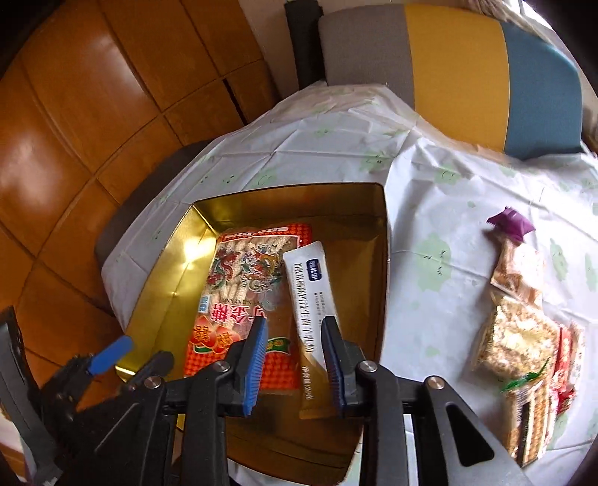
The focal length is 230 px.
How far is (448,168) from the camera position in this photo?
10.67 inches

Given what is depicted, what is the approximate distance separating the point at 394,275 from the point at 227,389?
0.197 metres

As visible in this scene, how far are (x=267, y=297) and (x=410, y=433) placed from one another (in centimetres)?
19.3

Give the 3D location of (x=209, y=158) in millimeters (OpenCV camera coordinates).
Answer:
(-227, -277, 547)

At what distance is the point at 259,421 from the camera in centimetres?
17.5

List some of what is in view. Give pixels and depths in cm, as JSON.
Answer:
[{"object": "slim sachet", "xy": [312, 299], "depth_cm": 21.1}, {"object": "gold tin", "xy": [157, 277], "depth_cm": 27.5}]

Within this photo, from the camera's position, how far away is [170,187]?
53.5 cm

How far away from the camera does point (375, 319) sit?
0.199m

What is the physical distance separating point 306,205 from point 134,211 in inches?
22.68

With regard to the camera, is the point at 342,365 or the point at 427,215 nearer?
the point at 342,365

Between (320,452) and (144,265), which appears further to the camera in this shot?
(144,265)

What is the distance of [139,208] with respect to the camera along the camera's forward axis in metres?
0.558

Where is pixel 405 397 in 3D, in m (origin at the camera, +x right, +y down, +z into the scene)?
(0.039, 0.048, 0.063)

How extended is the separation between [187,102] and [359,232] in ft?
3.349

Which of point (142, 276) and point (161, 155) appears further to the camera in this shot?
point (161, 155)

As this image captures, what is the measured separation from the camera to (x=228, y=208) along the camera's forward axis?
1.057 feet

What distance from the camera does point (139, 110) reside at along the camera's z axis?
61.5 centimetres

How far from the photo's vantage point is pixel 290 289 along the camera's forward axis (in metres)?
0.225
